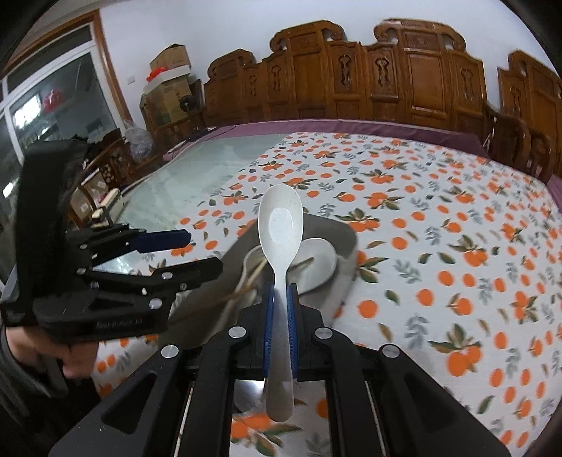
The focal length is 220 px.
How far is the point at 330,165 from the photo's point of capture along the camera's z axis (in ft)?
1.421

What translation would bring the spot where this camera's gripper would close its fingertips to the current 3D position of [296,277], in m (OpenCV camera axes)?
(0.017, 0.008, 0.104)

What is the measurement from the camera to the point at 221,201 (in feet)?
1.377

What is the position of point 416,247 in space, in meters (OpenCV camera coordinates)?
(0.172, 0.013, 0.234)

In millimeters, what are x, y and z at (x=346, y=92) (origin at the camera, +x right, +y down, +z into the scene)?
(382, -824, 988)

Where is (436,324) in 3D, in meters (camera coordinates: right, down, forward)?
(0.157, 0.087, 0.162)

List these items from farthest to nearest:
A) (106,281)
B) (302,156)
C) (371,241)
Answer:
(302,156) → (371,241) → (106,281)

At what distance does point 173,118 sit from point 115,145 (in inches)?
30.50

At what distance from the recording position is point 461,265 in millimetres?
195

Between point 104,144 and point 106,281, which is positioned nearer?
point 106,281

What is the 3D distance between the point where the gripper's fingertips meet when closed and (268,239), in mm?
41

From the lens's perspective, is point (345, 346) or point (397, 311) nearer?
point (345, 346)

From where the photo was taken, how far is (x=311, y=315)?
0.095 meters

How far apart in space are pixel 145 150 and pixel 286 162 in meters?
1.633

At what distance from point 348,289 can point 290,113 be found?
4.432 feet

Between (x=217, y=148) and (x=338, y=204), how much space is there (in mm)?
583

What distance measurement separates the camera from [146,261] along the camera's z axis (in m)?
0.340

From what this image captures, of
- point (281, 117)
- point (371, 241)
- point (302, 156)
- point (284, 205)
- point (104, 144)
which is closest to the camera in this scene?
point (284, 205)

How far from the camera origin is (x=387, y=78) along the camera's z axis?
812mm

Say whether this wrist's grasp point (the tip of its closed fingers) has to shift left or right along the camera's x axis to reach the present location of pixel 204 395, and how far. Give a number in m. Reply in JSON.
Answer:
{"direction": "left", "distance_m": 0.023}

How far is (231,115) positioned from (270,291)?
179.9cm

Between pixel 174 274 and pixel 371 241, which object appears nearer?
pixel 174 274

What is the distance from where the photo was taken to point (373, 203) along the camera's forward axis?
314 millimetres

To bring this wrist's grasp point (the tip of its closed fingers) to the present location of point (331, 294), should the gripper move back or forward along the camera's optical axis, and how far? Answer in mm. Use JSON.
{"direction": "forward", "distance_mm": 87}

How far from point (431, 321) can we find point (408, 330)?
1.12 inches

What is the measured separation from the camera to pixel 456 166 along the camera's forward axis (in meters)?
0.343

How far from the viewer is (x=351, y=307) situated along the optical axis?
0.206m
